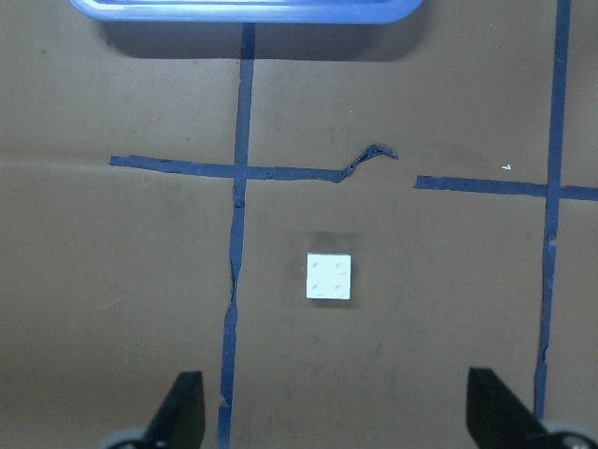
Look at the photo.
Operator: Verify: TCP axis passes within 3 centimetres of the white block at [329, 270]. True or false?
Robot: True
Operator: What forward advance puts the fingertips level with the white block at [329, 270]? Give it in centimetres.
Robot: Something like 15.7 centimetres.
